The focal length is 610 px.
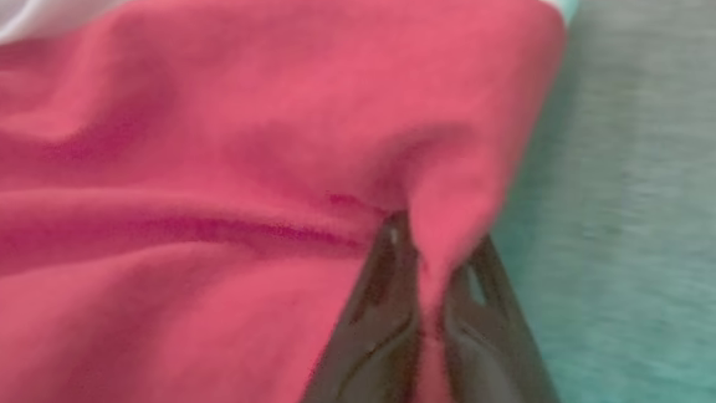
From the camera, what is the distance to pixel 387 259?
91 mm

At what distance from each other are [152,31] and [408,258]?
66 mm

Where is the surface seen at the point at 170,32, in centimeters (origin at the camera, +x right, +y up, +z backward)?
(-3.4, 3.1, -11.5)

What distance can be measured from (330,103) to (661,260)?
2.33 inches

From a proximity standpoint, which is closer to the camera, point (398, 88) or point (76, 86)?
point (398, 88)

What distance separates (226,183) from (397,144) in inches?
1.47

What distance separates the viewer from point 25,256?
126 millimetres

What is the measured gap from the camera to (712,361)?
3.34 inches

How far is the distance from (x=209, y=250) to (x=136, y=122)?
31 mm

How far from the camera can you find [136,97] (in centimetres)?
12.2

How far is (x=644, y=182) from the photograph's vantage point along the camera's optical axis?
3.85 inches

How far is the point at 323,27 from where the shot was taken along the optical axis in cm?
10.3

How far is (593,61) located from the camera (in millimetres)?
109

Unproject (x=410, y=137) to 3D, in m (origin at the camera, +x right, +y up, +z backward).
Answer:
(0.008, 0.010, -0.094)

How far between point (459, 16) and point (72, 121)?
0.081 m

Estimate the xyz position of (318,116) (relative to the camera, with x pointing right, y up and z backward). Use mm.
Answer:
(-6, 14, -103)

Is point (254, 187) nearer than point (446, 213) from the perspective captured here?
No

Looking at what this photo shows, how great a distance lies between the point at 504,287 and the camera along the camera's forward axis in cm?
8.0

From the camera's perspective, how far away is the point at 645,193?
0.319 feet

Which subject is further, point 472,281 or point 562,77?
point 562,77

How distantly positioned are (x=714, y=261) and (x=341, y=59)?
0.222 feet
